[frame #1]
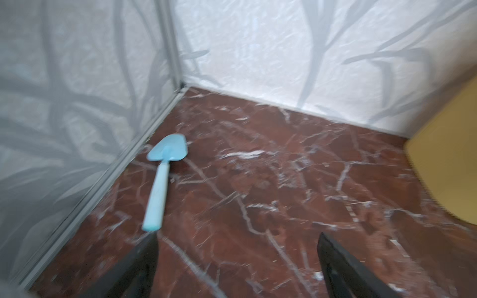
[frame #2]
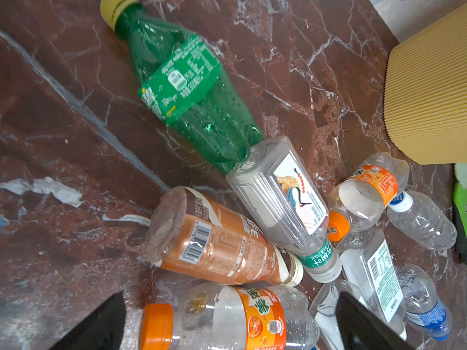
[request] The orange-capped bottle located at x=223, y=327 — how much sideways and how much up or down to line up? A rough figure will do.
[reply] 0 cm to the left and 7 cm down.
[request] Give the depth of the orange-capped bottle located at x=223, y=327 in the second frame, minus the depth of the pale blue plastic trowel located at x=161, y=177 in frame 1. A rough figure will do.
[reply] -13 cm.
